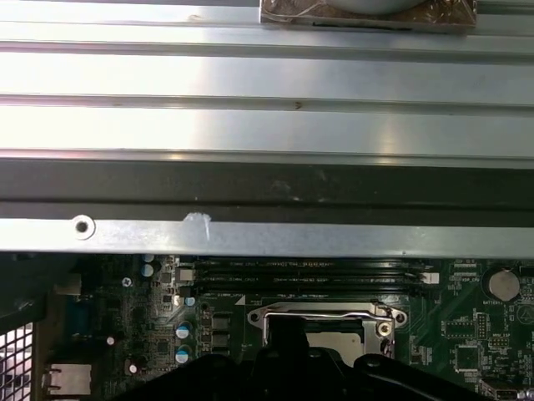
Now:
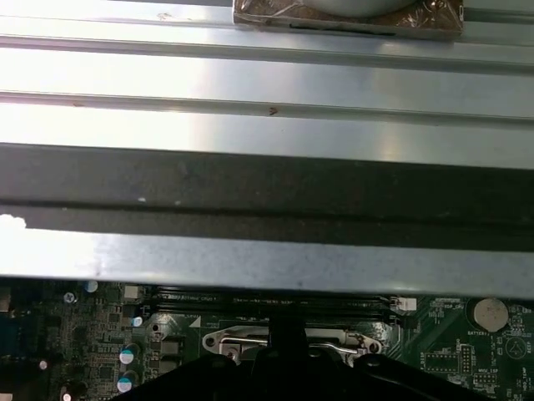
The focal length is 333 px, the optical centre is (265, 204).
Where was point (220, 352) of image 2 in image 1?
[264, 326]
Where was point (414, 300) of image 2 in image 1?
[437, 274]
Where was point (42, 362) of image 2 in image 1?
[110, 339]
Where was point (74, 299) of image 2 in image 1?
[131, 283]
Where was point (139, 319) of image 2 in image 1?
[192, 299]
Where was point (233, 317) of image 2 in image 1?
[274, 294]
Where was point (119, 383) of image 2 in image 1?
[177, 355]
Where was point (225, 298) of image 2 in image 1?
[267, 278]
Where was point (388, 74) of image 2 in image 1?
[406, 68]
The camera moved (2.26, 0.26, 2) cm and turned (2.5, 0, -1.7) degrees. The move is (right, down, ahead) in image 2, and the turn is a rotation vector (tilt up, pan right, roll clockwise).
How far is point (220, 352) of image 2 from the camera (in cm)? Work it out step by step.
Match in image 1: (264, 326)
Lens distortion: small
Corrected for the turn = (264, 326) rotated by (-2.5, 0, 1.7) degrees = (260, 343)
Shift in x = 260 - 220 = 40 px
Pixels from centre = 260 - 265 = -5 px
Depth = (focal length * move right - pixels from centre * move ahead) / shift = (333 * 2.26 - (-5) * 2) / 40 = (752.58 - (-10)) / 40 = 762.58 / 40 = 19.1 cm
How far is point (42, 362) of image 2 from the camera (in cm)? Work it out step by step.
Match in image 1: (110, 339)
Lens distortion: small
Corrected for the turn = (110, 339) rotated by (-2.5, 0, 1.7) degrees = (103, 351)
Shift in x = 103 - 42 = 61 px
Pixels from centre = 103 - 265 = -162 px
Depth = (focal length * move right - pixels from centre * move ahead) / shift = (333 * 2.26 - (-162) * 2) / 61 = (752.58 - (-324)) / 61 = 1076.58 / 61 = 17.6 cm
